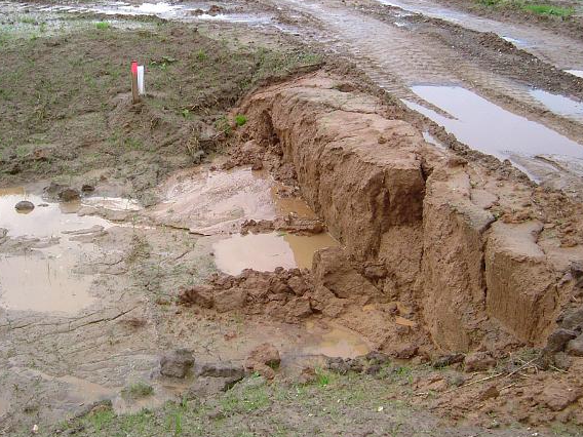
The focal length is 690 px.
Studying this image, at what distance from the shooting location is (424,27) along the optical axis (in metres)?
17.5

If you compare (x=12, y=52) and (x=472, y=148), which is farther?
(x=12, y=52)

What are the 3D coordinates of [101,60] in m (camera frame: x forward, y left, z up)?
(14.56, 4.02, 3.35)

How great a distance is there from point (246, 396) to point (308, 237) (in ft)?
13.1

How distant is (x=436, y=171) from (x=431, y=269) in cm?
121

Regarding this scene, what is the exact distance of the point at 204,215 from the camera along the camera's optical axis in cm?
1070

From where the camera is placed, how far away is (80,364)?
25.0 feet

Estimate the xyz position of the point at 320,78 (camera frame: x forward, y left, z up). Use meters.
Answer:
(12.65, -0.53, 2.56)

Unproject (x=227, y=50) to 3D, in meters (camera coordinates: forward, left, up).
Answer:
(14.85, 1.38, 3.60)

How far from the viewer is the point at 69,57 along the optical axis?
14578 mm

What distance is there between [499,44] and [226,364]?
11264mm

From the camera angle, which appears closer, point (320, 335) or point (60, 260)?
point (320, 335)

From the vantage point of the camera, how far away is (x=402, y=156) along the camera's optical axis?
28.5 feet

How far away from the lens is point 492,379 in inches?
218

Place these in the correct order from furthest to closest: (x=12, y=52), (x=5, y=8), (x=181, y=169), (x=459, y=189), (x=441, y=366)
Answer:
1. (x=5, y=8)
2. (x=12, y=52)
3. (x=181, y=169)
4. (x=459, y=189)
5. (x=441, y=366)

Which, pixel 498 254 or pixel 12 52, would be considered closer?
pixel 498 254

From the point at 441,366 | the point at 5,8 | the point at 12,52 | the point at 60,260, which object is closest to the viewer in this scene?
the point at 441,366

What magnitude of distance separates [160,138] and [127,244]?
3188 mm

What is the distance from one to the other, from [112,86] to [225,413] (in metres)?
9.48

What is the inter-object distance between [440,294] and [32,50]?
11.1m

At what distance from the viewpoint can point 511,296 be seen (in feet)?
21.2

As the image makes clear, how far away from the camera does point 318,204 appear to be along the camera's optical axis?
1039 cm

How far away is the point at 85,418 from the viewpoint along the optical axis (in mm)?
6368
